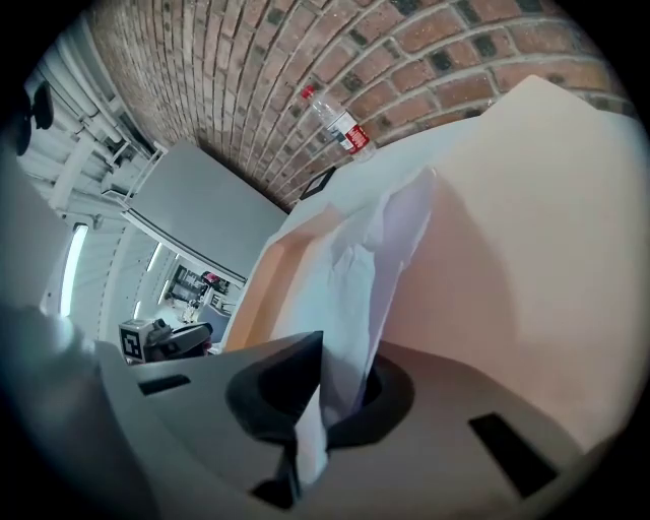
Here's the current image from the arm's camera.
What is the depth value of the surface at <250, 235>? Answer in a sentence.
Answer: It's 86.4 centimeters away.
Hey, which is nearer the camera, the surface at <272, 315> or the surface at <258, 134>? Tell me briefly.
Answer: The surface at <272, 315>.
I need the depth offset of the surface at <226, 179> relative to the surface at <443, 174>, please. Answer in a sentence.
Answer: I'd say 57.5 centimeters.
Estimate depth: the surface at <211, 139>. Answer in a sentence.
Answer: I'd say 61.8 centimeters.
